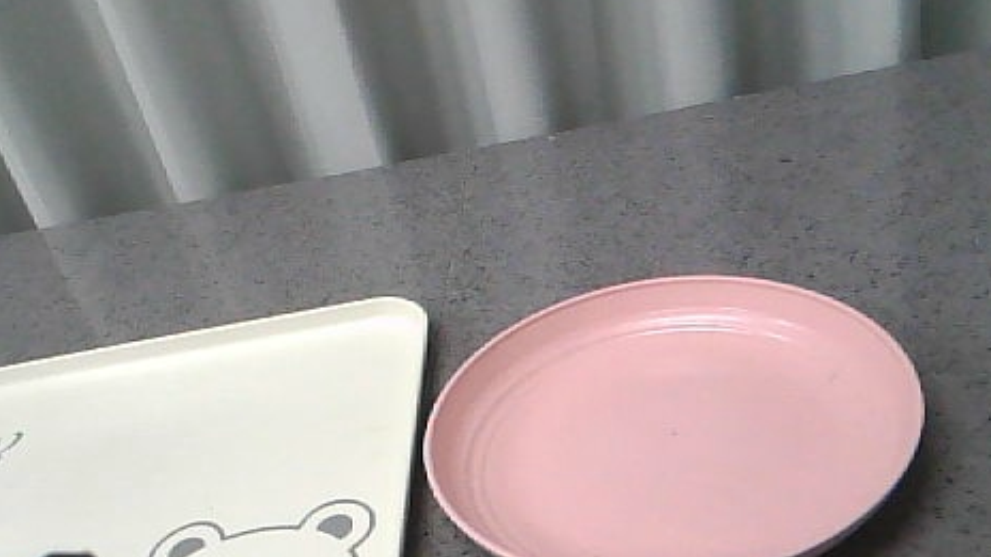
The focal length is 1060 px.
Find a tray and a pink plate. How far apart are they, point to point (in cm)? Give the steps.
Tray: at (229, 466), depth ≈ 50.7 cm
Pink plate: at (661, 436), depth ≈ 44.8 cm
Offset across the image ≈ 19.4 cm
Depth offset = 50.7 − 44.8 = 5.9 cm
Total distance = √(offset across the image² + depth offset²) = √(19.4² + 5.9²) = 20.3 cm
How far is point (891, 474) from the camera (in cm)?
37.0
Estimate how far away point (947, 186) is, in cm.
57.1
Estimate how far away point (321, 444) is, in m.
0.502
